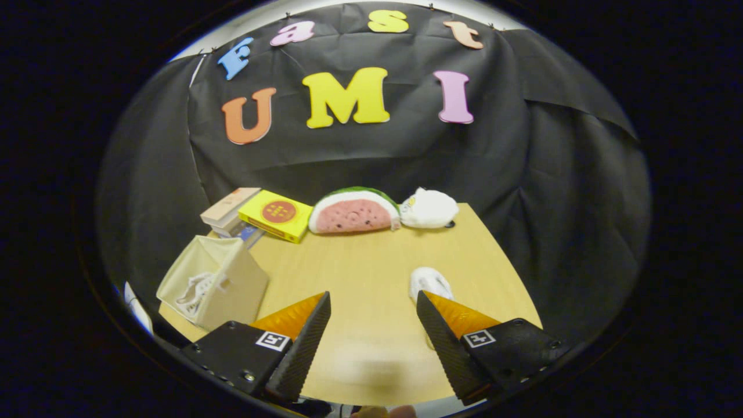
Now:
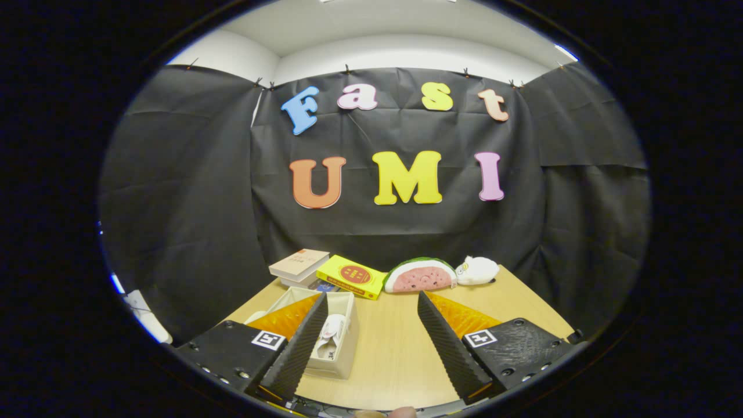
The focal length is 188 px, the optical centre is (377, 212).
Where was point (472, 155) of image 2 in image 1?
[431, 73]
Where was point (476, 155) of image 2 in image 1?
[436, 73]
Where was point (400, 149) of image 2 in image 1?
[335, 69]
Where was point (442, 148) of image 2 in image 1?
[389, 65]
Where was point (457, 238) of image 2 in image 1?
[412, 165]
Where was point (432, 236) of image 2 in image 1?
[378, 161]
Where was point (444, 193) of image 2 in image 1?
[393, 111]
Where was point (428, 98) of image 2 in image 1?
[376, 23]
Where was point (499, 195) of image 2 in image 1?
[467, 118]
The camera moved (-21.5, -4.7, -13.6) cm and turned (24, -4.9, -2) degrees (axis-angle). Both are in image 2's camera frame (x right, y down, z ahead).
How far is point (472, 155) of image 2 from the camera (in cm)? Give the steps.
Same point in image 1: (431, 73)
Lens distortion: too large to triangulate
Estimated depth ≈ 87.2 cm
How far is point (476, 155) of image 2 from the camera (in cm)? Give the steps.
Same point in image 1: (436, 73)
Lens distortion: too large to triangulate
Estimated depth ≈ 86.5 cm
